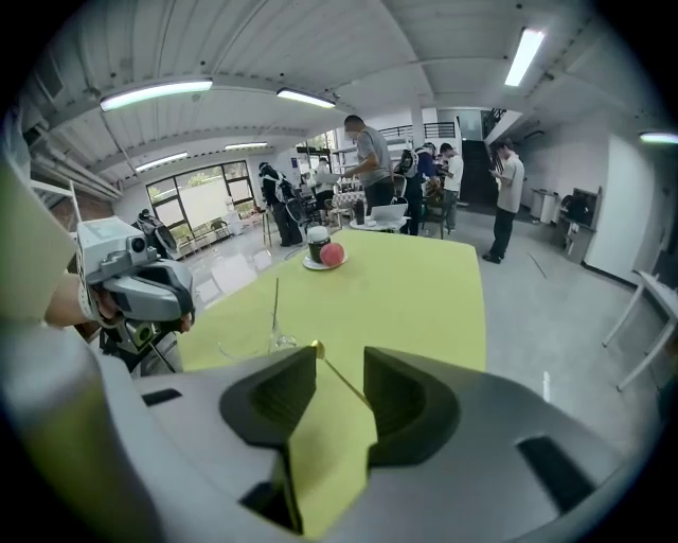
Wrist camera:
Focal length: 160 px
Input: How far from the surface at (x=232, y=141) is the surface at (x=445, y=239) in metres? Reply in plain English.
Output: Around 4.47 metres, point to point.
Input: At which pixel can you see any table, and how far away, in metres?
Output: (x=403, y=297), 0.33 metres
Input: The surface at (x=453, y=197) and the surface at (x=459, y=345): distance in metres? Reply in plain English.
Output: About 2.75 metres apart.
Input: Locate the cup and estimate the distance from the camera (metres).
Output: (x=282, y=340), 0.28 metres
